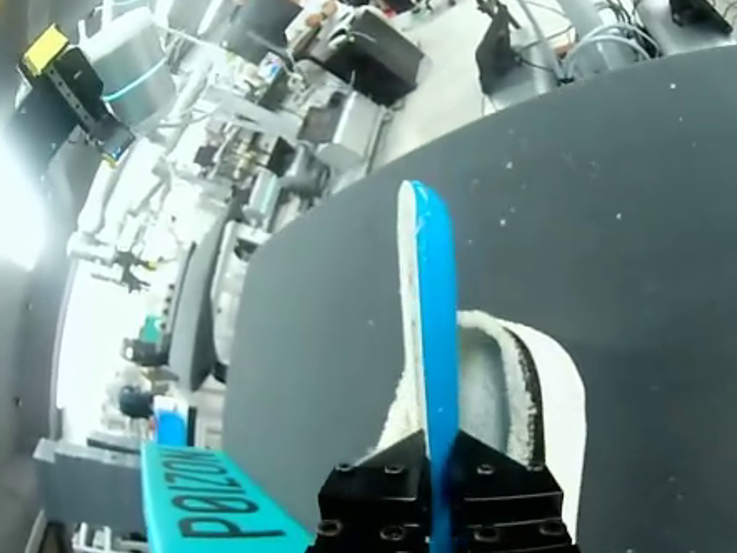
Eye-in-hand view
farther from camera: the blue insole @ [426, 302] or point [554, 292]?
A) the blue insole @ [426, 302] B) point [554, 292]
B) point [554, 292]

farther from camera: point [144, 368] or point [144, 219]?
A) point [144, 219] B) point [144, 368]
B) point [144, 368]

farther from camera: point [551, 122] or point [524, 493]?
A) point [551, 122] B) point [524, 493]
A) point [551, 122]

farther from camera: point [536, 242] or point [289, 347]?
A) point [536, 242] B) point [289, 347]
B) point [289, 347]

Distance from point [536, 242] to the blue insole @ [426, 302]?
A) 3 cm B) 12 cm C) 6 cm D) 22 cm
B) 12 cm

